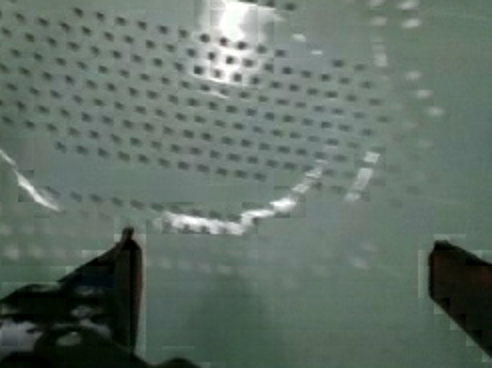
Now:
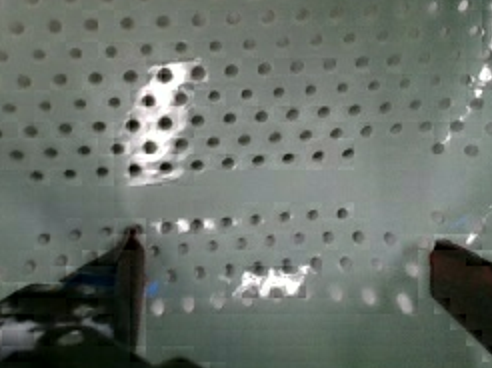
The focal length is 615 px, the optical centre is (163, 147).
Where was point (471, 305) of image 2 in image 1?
on the gripper
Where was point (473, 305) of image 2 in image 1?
on the gripper
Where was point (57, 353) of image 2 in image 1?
on the gripper
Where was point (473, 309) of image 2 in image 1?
on the gripper
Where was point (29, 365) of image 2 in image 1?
on the gripper
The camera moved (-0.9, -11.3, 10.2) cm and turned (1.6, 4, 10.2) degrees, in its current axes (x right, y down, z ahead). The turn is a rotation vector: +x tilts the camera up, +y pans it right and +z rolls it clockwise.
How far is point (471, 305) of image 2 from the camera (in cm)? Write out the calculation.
Same point in image 1: it moves with the camera, so can't triangulate
Depth ≈ 15.1 cm
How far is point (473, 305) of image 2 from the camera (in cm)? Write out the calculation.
Same point in image 1: it moves with the camera, so can't triangulate
Depth ≈ 15.0 cm
